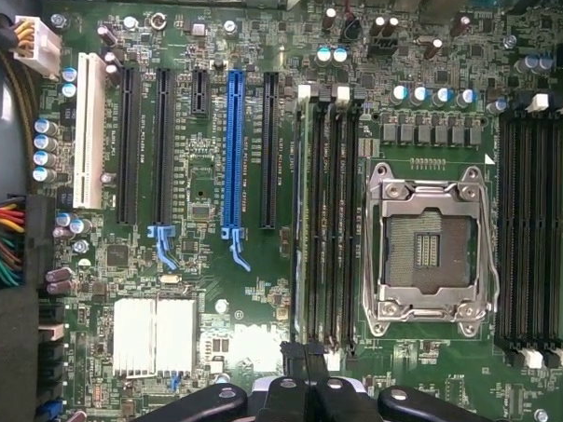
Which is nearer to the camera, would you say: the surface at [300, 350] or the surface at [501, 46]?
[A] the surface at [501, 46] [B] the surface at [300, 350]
B

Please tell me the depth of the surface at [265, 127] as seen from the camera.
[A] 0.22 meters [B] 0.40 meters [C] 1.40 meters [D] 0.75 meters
A

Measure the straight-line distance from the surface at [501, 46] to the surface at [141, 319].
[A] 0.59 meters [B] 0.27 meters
B

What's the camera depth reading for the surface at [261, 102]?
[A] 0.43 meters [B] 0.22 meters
B

